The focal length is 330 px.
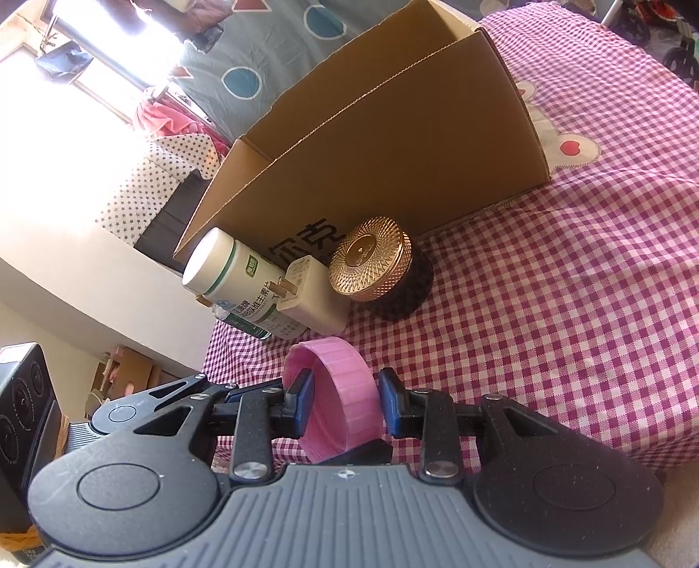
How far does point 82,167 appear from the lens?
4.117ft

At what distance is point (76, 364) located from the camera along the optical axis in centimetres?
102.5

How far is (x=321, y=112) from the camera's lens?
0.340 meters

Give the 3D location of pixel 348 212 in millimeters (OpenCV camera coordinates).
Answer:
(1, -57, 211)

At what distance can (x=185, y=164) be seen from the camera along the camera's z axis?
1.084 m

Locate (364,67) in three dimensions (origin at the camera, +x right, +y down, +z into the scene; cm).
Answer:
(1.8, -24.6, 28.6)

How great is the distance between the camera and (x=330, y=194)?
198 millimetres

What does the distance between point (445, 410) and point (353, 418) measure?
0.052 m

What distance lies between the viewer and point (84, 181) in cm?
124.6

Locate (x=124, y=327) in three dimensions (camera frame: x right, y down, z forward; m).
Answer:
(-0.659, 0.085, 0.803)

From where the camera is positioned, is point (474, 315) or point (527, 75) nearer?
point (474, 315)

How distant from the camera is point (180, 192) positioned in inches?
43.35

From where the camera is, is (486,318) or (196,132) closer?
(486,318)

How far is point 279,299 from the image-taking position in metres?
0.225

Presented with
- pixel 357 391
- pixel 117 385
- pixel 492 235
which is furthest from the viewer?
pixel 117 385

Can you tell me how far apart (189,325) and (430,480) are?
107.1 centimetres

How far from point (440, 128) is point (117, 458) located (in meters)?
0.185

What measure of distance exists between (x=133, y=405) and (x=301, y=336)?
0.479ft

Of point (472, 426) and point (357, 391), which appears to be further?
point (357, 391)

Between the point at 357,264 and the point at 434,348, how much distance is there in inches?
2.54

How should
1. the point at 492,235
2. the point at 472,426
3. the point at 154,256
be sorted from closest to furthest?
the point at 472,426 < the point at 492,235 < the point at 154,256

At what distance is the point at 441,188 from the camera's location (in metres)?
0.184

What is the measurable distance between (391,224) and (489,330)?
0.266 ft
